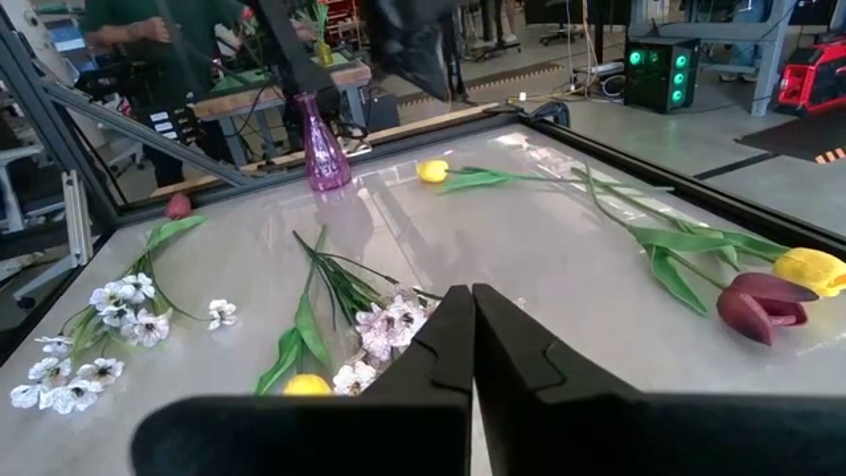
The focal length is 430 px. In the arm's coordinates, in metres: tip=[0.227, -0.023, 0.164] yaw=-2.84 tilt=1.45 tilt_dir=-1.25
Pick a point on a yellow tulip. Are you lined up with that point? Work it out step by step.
Yellow tulip: pixel (307, 385)
Spot straight below the gripper: below the image
Error right in the image ≈ -0.110 m
Error up in the image ≈ 0.113 m
Image right, in the arm's axes = (cos(yaw), sin(yaw)) = (cos(-2.84), sin(-2.84)) = (-0.955, -0.297)
Image up, in the arm's axes = (-sin(yaw), cos(yaw)) = (0.297, -0.955)
Move = error right × image right + error up × image up = -0.110 × (-0.955, -0.297) + 0.113 × (0.297, -0.955) = (0.139, -0.075) m
Goal = tip + move = (0.227, -0.023) + (0.139, -0.075) = (0.366, -0.098) m
Length of the move = √(0.139² + (-0.075)²) = 0.158 m
Lined up (within 0.02 m)? 0.158 ≥ 0.02, so no
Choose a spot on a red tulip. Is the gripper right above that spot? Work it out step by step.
Red tulip: pixel (759, 306)
Spot straight below the gripper: below the image
Error right in the image ≈ 0.185 m
Error up in the image ≈ 0.132 m
Image right, in the arm's axes = (cos(yaw), sin(yaw)) = (cos(-2.84), sin(-2.84)) = (-0.955, -0.297)
Image up, in the arm's axes = (-sin(yaw), cos(yaw)) = (0.297, -0.955)
Move = error right × image right + error up × image up = 0.185 × (-0.955, -0.297) + 0.132 × (0.297, -0.955) = (-0.137, -0.181) m
Goal = tip + move = (0.227, -0.023) + (-0.137, -0.181) = (0.090, -0.204) m
Length of the move = √((-0.137)² + (-0.181)²) = 0.227 m
Lined up (within 0.02 m)? 0.227 ≥ 0.02, so no
